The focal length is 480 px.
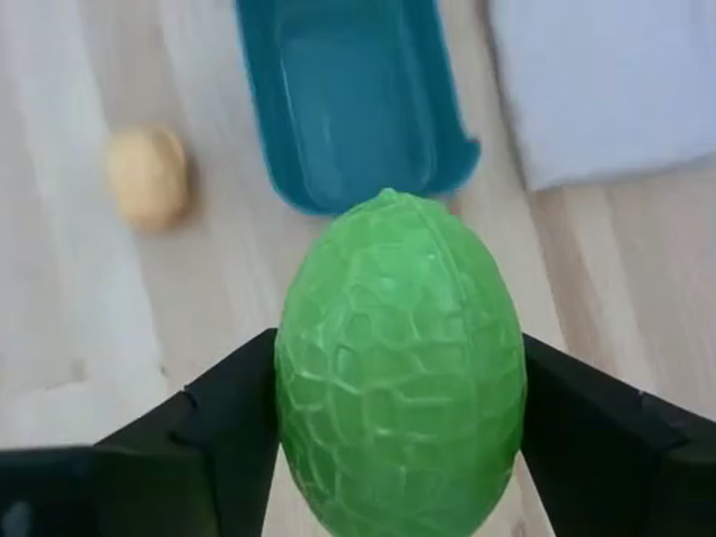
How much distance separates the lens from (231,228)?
0.289 m

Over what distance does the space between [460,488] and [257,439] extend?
3.4 cm

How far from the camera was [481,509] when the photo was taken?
0.268 ft

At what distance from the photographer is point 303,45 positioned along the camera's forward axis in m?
0.291

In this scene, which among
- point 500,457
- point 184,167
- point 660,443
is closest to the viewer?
point 660,443

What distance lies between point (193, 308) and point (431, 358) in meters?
0.238

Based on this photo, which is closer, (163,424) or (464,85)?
(163,424)

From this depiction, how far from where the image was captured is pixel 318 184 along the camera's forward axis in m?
0.288

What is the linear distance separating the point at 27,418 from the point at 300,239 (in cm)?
19.4

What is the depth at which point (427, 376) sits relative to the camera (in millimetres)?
76

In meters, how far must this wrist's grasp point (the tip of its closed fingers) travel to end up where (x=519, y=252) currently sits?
0.199

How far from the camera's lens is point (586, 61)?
28.0cm

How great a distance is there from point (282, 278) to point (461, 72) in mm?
165

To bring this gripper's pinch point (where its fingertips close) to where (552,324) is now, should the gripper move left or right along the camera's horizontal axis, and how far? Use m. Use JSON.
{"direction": "right", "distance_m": 0.105}

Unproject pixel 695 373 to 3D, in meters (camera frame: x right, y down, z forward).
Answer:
(0.200, 0.062, 0.282)

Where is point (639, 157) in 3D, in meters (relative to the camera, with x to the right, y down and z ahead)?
(0.158, -0.062, 0.270)

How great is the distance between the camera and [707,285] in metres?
0.284

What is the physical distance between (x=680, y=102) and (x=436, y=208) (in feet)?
0.865

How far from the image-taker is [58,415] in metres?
0.284

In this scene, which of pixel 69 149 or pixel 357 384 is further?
pixel 69 149

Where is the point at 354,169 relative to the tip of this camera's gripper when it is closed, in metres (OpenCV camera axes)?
(-0.013, -0.079, 0.179)

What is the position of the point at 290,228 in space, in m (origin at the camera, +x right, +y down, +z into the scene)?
(-0.041, -0.023, 0.289)

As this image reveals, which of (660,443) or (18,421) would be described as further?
(18,421)

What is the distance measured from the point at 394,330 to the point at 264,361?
26 millimetres

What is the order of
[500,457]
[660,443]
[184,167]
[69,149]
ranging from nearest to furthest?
[660,443], [500,457], [184,167], [69,149]

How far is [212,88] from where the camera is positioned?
29.3 centimetres

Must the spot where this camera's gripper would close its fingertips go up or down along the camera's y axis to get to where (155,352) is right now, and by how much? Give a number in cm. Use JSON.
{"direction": "down", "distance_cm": 3.0}
